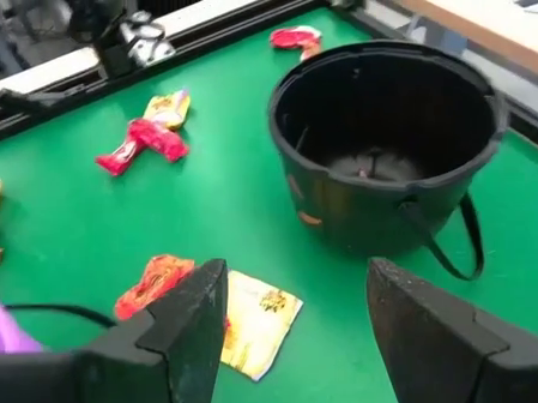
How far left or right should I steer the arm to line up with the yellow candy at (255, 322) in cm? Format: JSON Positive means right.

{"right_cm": -1.4}

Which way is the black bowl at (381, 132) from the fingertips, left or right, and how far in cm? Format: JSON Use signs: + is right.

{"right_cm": 11.7}

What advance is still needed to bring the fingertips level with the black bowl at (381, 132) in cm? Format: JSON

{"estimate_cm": 31.8}

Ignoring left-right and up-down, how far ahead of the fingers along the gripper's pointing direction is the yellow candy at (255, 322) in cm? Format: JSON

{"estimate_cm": 18.9}

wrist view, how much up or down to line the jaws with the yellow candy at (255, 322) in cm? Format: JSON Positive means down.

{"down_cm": 15.3}

